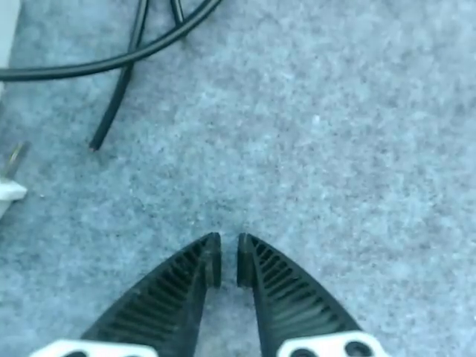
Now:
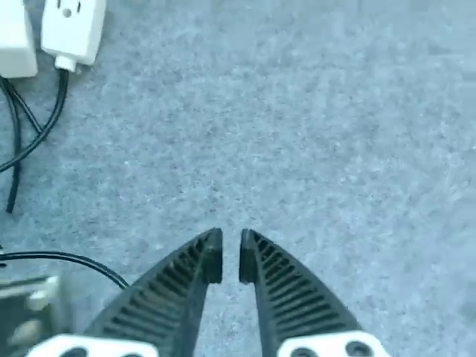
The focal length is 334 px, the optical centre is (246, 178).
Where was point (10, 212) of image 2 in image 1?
[95, 148]
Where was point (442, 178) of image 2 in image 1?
out of view
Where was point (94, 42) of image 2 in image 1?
out of view
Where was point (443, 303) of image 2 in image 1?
out of view
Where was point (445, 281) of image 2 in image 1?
out of view
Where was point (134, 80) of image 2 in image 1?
out of view
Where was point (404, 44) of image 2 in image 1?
out of view
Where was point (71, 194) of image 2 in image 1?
[200, 147]
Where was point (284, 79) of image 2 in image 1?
out of view
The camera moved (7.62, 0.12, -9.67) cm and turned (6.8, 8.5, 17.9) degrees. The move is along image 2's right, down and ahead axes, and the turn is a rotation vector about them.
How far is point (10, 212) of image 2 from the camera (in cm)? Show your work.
In image 1: (95, 148)
Lens distortion: small
Corrected for the turn = (95, 148) rotated by (-6.8, -8.5, -17.9) degrees = (35, 247)
Disparity in y = 247 - 212 = 35 px
Pixels from centre = 247 - 178 = 69 px
Depth = (focal length · move down - pixels from centre · move ahead) / disparity = (334 · 0.12 - 69 · (-9.67)) / 35 = (40.08 - (-667.23)) / 35 = 707.31 / 35 = 20.2 cm
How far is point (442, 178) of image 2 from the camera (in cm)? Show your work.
In image 1: out of view, so can't triangulate
Estimated depth ≈ 26.7 cm
